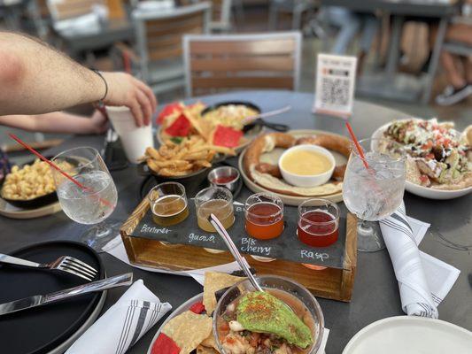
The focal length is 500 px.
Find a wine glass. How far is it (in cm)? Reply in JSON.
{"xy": [374, 188], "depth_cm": 75.1}
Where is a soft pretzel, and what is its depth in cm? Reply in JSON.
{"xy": [274, 172], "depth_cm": 97.3}
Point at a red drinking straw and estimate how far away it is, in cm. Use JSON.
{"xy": [57, 168], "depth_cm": 80.8}
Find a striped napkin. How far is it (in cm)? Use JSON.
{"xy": [415, 265], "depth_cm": 73.6}
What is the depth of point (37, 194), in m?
0.919
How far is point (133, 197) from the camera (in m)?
0.960
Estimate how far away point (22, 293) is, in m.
0.746
